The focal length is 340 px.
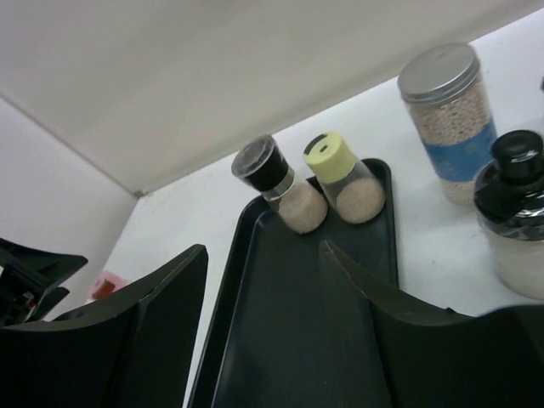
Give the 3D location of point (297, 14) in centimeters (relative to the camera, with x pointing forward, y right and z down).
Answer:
(51.2, 3.8, -29.8)

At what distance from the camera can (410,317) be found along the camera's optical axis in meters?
0.067

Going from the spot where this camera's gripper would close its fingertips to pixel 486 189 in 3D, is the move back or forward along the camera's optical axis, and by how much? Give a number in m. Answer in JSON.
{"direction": "forward", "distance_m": 0.064}

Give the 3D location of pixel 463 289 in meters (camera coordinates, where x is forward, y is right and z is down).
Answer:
(0.293, 0.168, 0.073)

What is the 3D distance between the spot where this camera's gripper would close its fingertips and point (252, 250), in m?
0.352

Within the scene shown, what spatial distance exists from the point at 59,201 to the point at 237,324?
639 mm

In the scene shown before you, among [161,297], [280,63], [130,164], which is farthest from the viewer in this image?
[130,164]

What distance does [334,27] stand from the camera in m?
0.520

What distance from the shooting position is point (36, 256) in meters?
0.397

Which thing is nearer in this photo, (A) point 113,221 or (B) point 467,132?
(B) point 467,132

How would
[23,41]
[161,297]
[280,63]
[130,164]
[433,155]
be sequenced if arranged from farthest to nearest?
[130,164] → [23,41] → [280,63] → [433,155] → [161,297]

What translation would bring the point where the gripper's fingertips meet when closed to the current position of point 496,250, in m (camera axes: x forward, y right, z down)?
(0.086, 0.164, 0.011)

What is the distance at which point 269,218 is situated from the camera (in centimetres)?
52.0

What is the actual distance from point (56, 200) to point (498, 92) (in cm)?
91.3

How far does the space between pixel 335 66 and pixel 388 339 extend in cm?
58.4

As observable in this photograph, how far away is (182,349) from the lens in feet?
0.355

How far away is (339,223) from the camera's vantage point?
42.5 centimetres

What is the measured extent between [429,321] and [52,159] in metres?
0.974

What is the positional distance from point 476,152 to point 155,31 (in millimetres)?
541

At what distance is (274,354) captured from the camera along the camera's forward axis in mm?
369

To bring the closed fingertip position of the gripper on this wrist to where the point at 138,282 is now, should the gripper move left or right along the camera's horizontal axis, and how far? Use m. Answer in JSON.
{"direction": "left", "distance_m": 0.035}

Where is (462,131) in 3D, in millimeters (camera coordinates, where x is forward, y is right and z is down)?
(267, 152, -61)

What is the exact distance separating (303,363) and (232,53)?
0.503 metres

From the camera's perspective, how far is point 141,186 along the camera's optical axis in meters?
0.949

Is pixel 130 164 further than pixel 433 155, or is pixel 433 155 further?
pixel 130 164

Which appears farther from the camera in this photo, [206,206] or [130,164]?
[130,164]

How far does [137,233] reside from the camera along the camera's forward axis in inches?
31.24
